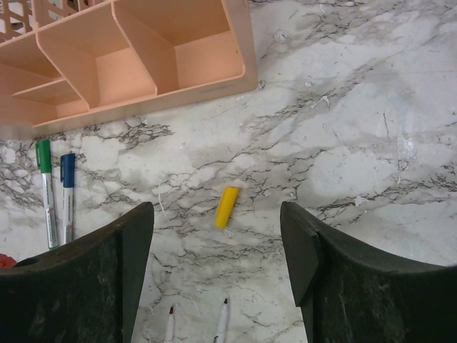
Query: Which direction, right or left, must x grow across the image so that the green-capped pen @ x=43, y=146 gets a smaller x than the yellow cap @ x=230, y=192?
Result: right
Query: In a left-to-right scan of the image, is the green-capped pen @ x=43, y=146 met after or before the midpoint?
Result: before
